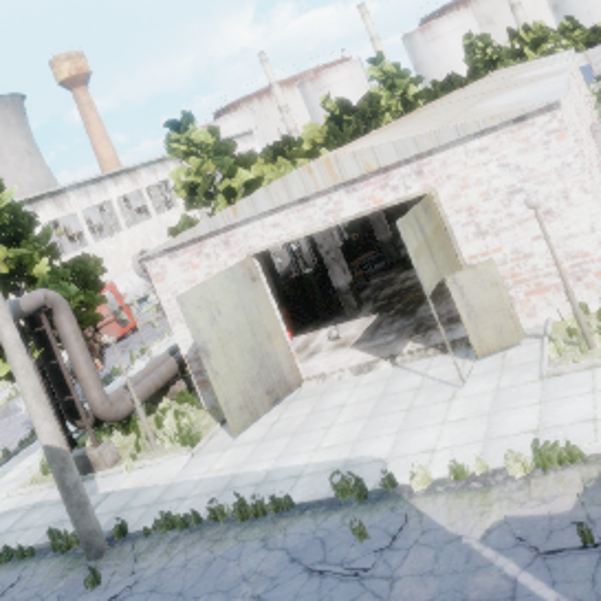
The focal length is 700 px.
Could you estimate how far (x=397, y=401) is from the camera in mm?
17188

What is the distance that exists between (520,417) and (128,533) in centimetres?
867

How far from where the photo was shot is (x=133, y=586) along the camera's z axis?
14.4 metres

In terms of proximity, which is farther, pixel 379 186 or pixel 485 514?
pixel 379 186

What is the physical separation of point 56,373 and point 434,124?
1312 centimetres

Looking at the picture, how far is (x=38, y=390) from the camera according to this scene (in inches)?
608

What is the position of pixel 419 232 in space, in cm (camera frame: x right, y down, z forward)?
(274, -168, 1633)

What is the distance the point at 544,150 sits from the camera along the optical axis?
16284mm

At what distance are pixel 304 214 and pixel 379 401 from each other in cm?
516

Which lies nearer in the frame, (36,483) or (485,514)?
(485,514)

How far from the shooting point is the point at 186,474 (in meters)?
18.4

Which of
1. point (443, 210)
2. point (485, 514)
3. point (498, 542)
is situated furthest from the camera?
point (443, 210)

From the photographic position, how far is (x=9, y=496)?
22.4 meters

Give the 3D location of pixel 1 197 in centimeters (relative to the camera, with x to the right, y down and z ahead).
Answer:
(-924, -329, 2145)

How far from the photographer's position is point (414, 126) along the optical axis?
2012cm

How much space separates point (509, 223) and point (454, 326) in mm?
3867

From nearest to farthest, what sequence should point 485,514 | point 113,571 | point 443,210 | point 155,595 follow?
point 485,514, point 155,595, point 113,571, point 443,210

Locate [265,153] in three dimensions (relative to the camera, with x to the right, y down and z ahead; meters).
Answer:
(-2.16, -9.12, 41.91)

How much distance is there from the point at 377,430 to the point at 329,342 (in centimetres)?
751

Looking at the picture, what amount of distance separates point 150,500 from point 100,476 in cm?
357

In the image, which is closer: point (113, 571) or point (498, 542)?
point (498, 542)

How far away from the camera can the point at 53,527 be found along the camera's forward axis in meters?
18.8

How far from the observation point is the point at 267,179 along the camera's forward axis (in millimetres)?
39810
